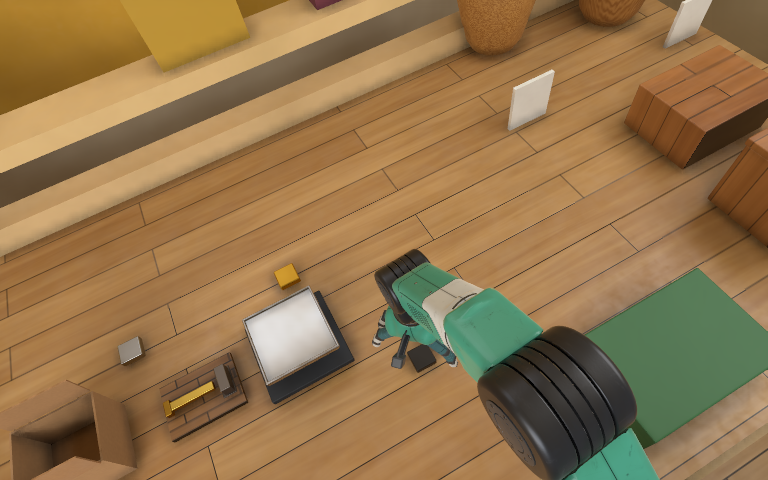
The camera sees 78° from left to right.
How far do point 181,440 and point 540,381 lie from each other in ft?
2.75

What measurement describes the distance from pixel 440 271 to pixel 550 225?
2.077 ft

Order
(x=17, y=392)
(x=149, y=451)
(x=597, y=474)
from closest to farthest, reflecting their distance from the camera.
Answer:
(x=597, y=474) → (x=149, y=451) → (x=17, y=392)

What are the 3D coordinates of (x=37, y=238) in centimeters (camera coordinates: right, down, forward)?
(-94.2, -0.4, 128.0)

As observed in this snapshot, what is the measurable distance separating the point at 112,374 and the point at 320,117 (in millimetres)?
867

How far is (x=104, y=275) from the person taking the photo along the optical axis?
1193 millimetres

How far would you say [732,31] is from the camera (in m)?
2.11

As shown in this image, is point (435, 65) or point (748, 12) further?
point (748, 12)

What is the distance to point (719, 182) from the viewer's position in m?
1.06

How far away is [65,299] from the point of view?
1.17m

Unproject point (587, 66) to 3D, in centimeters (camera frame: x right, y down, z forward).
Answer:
(60.6, -51.6, 140.1)

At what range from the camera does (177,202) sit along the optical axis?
1298mm

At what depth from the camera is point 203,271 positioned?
1164 mm

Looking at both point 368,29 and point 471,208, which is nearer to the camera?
point 471,208

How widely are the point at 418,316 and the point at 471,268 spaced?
1.753 feet

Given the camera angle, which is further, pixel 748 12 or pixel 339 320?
pixel 748 12

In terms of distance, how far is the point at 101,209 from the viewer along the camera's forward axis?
4.292 feet

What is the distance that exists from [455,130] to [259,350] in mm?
790

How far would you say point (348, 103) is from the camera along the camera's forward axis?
4.710 ft

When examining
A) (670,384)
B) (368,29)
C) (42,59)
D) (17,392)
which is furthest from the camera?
(368,29)

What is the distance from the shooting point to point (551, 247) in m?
1.09

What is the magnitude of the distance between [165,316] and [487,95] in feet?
3.46

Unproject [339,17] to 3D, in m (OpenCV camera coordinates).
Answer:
(-0.111, -0.553, 1.170)
